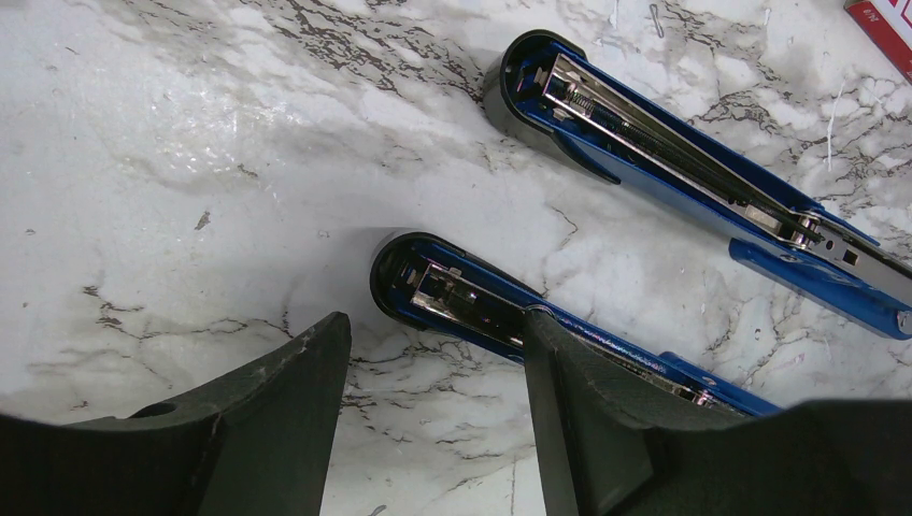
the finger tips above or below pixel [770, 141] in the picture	below
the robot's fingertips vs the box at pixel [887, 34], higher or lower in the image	lower
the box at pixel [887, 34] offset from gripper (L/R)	19.8 centimeters right
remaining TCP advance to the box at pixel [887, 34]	12.6 centimeters
